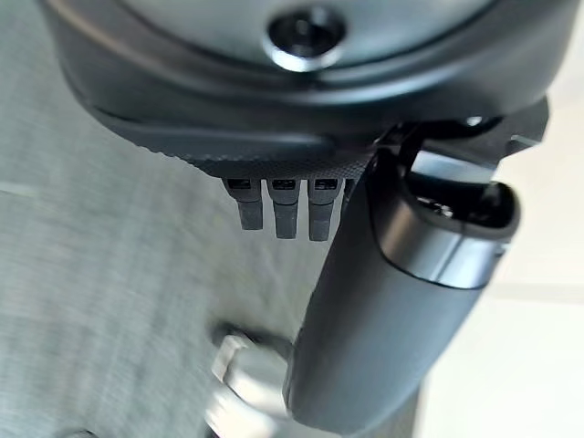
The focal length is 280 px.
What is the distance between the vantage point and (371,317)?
67 mm

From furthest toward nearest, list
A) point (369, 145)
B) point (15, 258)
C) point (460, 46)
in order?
point (15, 258)
point (369, 145)
point (460, 46)

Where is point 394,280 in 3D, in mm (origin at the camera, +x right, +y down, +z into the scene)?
(19, 11, 61)

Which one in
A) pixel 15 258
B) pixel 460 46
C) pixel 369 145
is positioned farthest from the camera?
pixel 15 258

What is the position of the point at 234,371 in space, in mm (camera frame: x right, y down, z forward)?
(-78, 153, 304)

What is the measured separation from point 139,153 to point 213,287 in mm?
323

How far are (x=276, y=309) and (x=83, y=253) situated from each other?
406 millimetres

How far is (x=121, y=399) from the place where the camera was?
21.75 inches

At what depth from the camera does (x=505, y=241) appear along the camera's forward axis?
0.055 meters

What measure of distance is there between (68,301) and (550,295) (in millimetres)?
886

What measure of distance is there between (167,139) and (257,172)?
36mm

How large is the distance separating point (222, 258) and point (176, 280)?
10.2 cm

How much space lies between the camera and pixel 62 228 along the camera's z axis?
0.538 m

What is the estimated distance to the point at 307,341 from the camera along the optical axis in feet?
0.285

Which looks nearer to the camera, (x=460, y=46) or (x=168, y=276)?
(x=460, y=46)

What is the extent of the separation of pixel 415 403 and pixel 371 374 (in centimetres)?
79.5

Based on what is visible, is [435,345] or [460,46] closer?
[460,46]

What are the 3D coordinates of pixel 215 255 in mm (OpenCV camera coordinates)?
(-198, 53, 605)

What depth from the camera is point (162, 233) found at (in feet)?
1.907

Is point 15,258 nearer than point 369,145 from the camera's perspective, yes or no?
No

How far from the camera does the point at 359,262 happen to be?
65 millimetres

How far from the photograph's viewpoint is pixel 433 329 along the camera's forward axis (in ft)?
0.212

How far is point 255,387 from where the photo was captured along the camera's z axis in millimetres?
291
